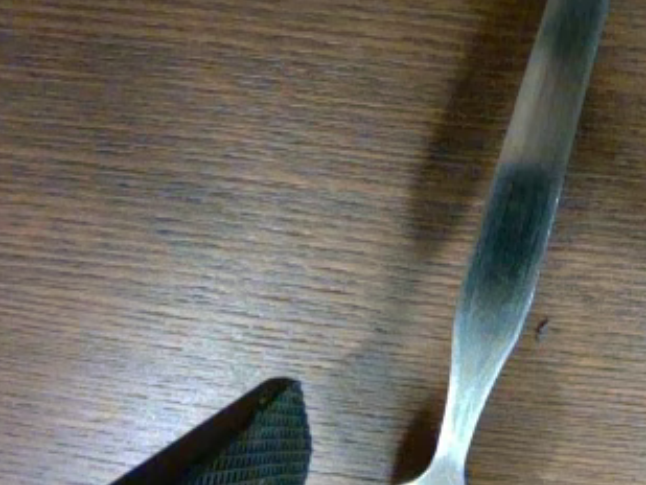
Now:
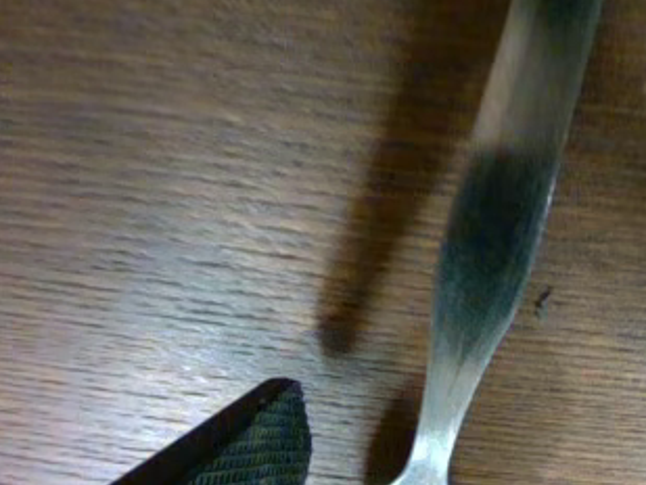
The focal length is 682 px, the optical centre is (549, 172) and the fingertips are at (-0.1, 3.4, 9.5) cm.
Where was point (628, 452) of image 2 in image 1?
[614, 457]
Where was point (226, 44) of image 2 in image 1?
[296, 126]
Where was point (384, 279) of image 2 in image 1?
[413, 310]
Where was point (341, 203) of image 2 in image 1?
[381, 249]
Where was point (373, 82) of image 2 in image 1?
[409, 155]
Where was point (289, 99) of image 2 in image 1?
[344, 168]
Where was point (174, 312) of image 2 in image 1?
[242, 337]
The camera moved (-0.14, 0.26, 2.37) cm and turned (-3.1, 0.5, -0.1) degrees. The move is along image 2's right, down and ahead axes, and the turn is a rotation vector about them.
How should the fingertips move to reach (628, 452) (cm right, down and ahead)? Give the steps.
Match in image 1: (614, 457)
Lens distortion: small
With the camera's turn undone = (614, 457) rotated by (3.1, -0.5, 0.1) degrees = (606, 414)
Disparity in y = 414 - 452 = -38 px
Pixels from centre = 414 - 172 = 242 px
Depth = (focal length × move down - pixels from centre × move ahead) / disparity = (682 × 0.26 - 242 × 2.37) / (-38) = (177.32 - 573.54) / (-38) = -396.22 / (-38) = 10.4 cm
Right of the camera = (x - centre x) × depth / focal length = (628 - 549) × 10.4 / 682 = 1.2 cm
Down from the camera = (y - centre y) × depth / focal length = (452 - 172) × 10.4 / 682 = 4.3 cm
Offset = (right, down, depth) - fingertips = (1.2, 4.3, 10.4) - (-0.1, 3.4, 9.5) = (1.3, 0.9, 0.9) cm
If I closed now, would that point be between the fingertips? maybe
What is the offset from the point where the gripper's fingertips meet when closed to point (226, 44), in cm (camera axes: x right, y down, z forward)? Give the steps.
Match in image 1: (296, 126)
Lens distortion: small
With the camera's turn undone = (296, 126) rotated by (3.1, -0.5, 0.1) degrees = (288, 88)
Disparity in x = 288 - 226 = 62 px
Pixels from centre = 288 - 549 = -261 px
Depth = (focal length × move right - pixels from centre × move ahead) / disparity = (682 × (-0.14) - (-261) × 2.37) / 62 = (-95.48 - (-618.57)) / 62 = 523.09 / 62 = 8.4 cm
Right of the camera = (x - centre x) × depth / focal length = (226 - 549) × 8.4 / 682 = -4.0 cm
Down from the camera = (y - centre y) × depth / focal length = (44 - 172) × 8.4 / 682 = -1.6 cm
Offset = (right, down, depth) - fingertips = (-4.0, -1.6, 8.4) - (-0.1, 3.4, 9.5) = (-3.9, -5.0, -1.1) cm
If I closed now, would that point be between the fingertips? no
